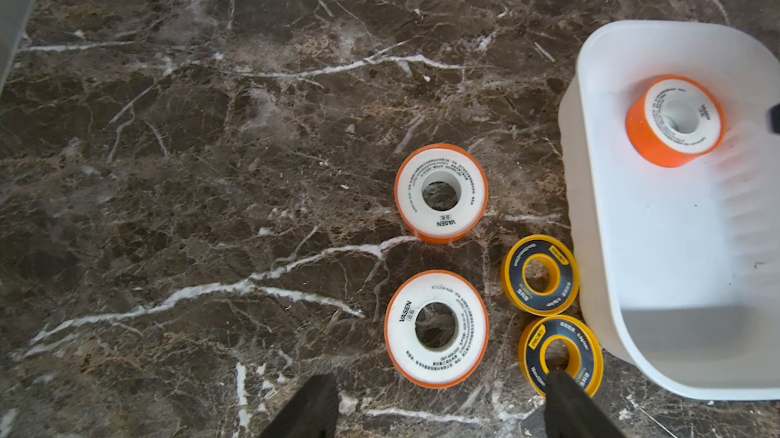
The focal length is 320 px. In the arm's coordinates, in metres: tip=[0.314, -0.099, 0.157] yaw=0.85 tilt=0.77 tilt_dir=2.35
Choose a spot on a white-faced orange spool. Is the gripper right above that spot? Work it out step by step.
White-faced orange spool: pixel (436, 330)
Going straight down, the gripper lands at: (425, 346)
Offset right in the picture ≈ 0.008 m
Offset up in the picture ≈ 0.009 m
Picture right, in the arm's axes = (cos(yaw), sin(yaw)) = (cos(0.85), sin(0.85)) = (0.660, 0.751)
Picture up, in the arm's axes = (-sin(yaw), cos(yaw)) = (-0.751, 0.660)
Move = offset right × picture right + offset up × picture up = 0.008 × (0.660, 0.751) + 0.009 × (-0.751, 0.660) = (-0.001, 0.012) m
Target = tip + move = (0.314, -0.099) + (-0.001, 0.012) = (0.313, -0.087) m
Length of the move = √((-0.001)² + 0.012²) = 0.012 m
Lined up (within 0.02 m)? 0.012 < 0.02, so yes
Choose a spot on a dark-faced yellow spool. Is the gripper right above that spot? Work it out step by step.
Dark-faced yellow spool: pixel (562, 353)
Going straight down, the gripper lands at: (425, 346)
Offset right in the picture ≈ 0.104 m
Offset up in the picture ≈ -0.007 m
Picture right, in the arm's axes = (cos(yaw), sin(yaw)) = (cos(0.85), sin(0.85)) = (0.660, 0.751)
Picture up, in the arm's axes = (-sin(yaw), cos(yaw)) = (-0.751, 0.660)
Move = offset right × picture right + offset up × picture up = 0.104 × (0.660, 0.751) + (-0.007) × (-0.751, 0.660) = (0.074, 0.073) m
Target = tip + move = (0.314, -0.099) + (0.074, 0.073) = (0.388, -0.026) m
Length of the move = √(0.074² + 0.073²) = 0.104 m
Lined up (within 0.02 m)? 0.104 ≥ 0.02, so no
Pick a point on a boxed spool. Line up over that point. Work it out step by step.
Boxed spool: pixel (674, 120)
Going straight down, the gripper lands at: (425, 346)
Offset right in the picture ≈ 0.210 m
Offset up in the picture ≈ 0.167 m
Picture right, in the arm's axes = (cos(yaw), sin(yaw)) = (cos(0.85), sin(0.85)) = (0.660, 0.751)
Picture up, in the arm's axes = (-sin(yaw), cos(yaw)) = (-0.751, 0.660)
Move = offset right × picture right + offset up × picture up = 0.210 × (0.660, 0.751) + 0.167 × (-0.751, 0.660) = (0.013, 0.268) m
Target = tip + move = (0.314, -0.099) + (0.013, 0.268) = (0.327, 0.169) m
Length of the move = √(0.013² + 0.268²) = 0.268 m
Lined up already (within 0.02 m)? 0.268 ≥ 0.02, so no
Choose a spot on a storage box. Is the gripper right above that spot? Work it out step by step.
Storage box: pixel (593, 227)
Going straight down, the gripper lands at: (425, 346)
Offset right in the picture ≈ 0.107 m
Offset up in the picture ≈ 0.070 m
Picture right, in the arm's axes = (cos(yaw), sin(yaw)) = (cos(0.85), sin(0.85)) = (0.660, 0.751)
Picture up, in the arm's axes = (-sin(yaw), cos(yaw)) = (-0.751, 0.660)
Move = offset right × picture right + offset up × picture up = 0.107 × (0.660, 0.751) + 0.070 × (-0.751, 0.660) = (0.018, 0.127) m
Target = tip + move = (0.314, -0.099) + (0.018, 0.127) = (0.332, 0.028) m
Length of the move = √(0.018² + 0.127²) = 0.128 m
Lined up (within 0.02 m)? 0.128 ≥ 0.02, so no
